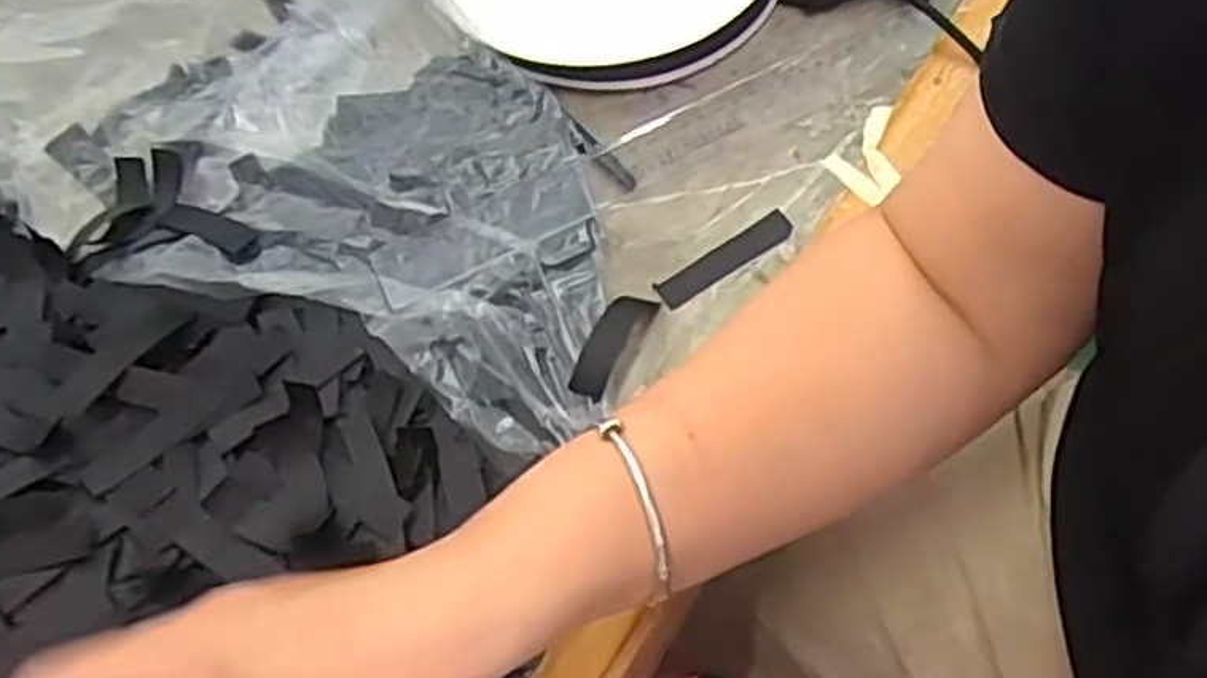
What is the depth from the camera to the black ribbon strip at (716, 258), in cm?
47.0
